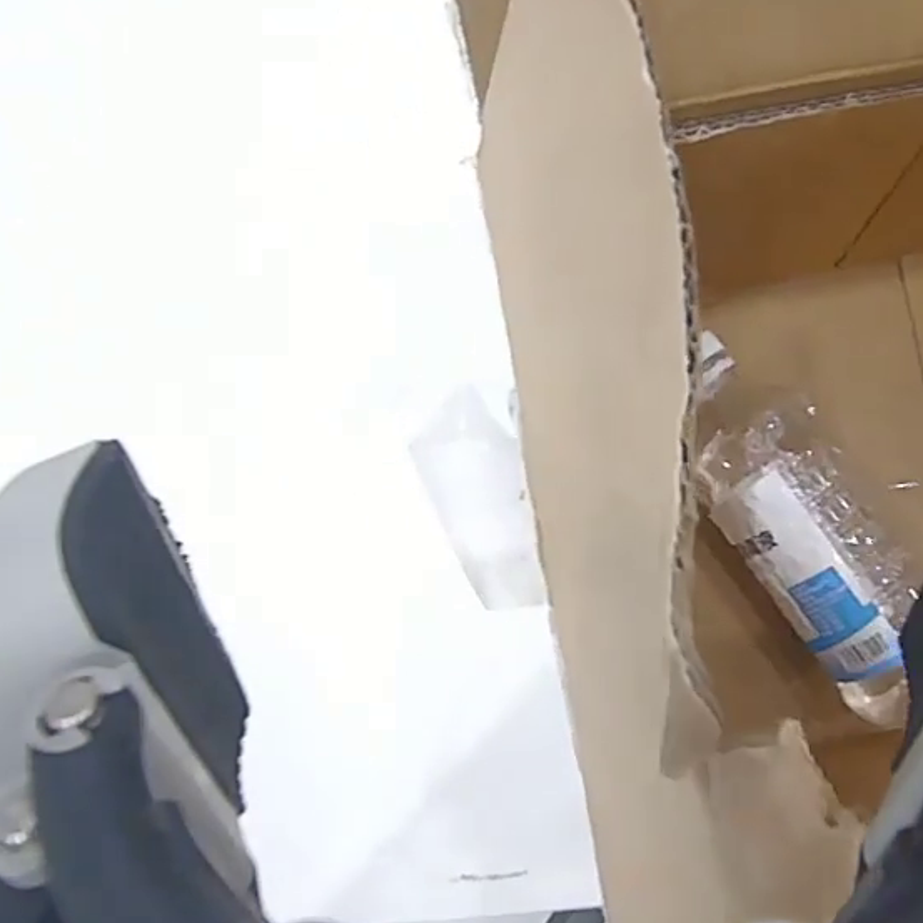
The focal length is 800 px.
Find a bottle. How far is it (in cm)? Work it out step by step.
Position in the image: (778, 501)
Edge pixels: (748, 563), (854, 496)
Span in pixels = sqrt((854 - 748)^2 + (563 - 496)^2) = 125 px
Real span ≈ 5.1 cm
Distance = focal length * real span / span in pixels = 800 * 5.1 / 125 = 32.6 cm
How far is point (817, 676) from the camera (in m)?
0.37
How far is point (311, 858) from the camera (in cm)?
37.5
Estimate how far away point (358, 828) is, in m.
0.38
